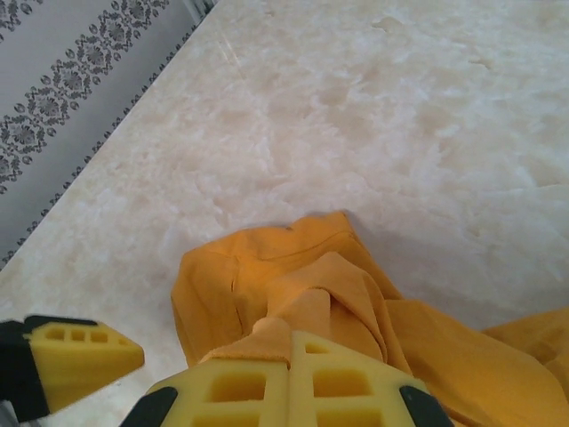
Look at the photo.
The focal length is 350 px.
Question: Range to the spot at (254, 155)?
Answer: 46.0 centimetres

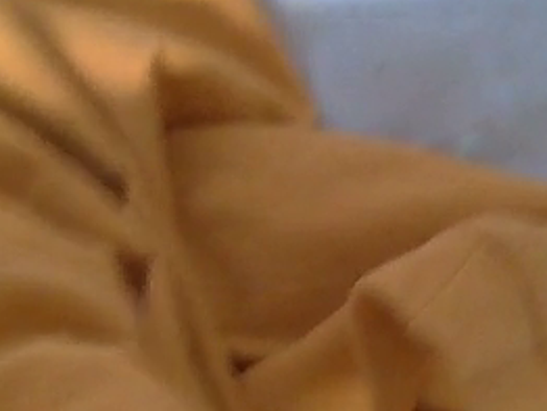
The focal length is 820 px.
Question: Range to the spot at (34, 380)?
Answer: 11.4 centimetres

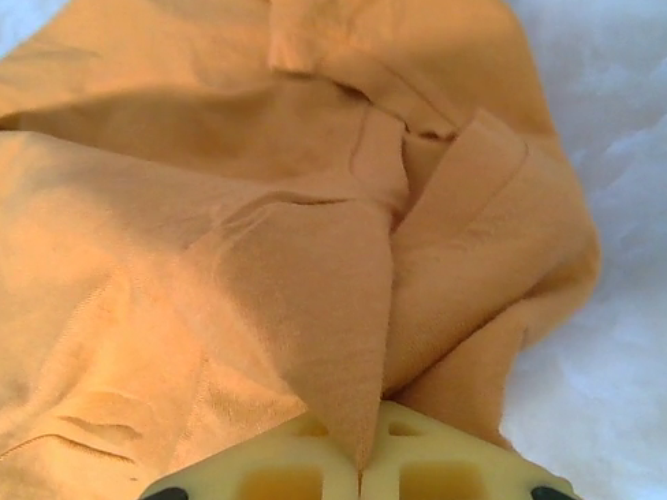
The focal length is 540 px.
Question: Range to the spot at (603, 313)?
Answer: 20.2 centimetres

